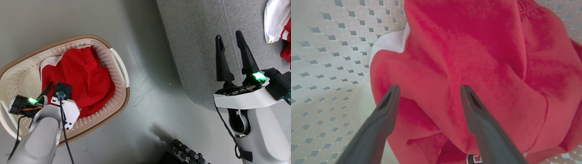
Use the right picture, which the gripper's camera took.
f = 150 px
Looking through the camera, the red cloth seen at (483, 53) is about 5.5 inches away.
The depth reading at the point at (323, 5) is 3.8 inches.
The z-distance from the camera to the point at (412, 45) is 6.1 inches.
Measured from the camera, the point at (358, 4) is 4.5 inches away.
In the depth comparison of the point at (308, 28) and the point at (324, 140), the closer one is the point at (308, 28).
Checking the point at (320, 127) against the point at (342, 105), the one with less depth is the point at (320, 127).
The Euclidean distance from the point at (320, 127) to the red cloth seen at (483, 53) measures 7.2 inches.
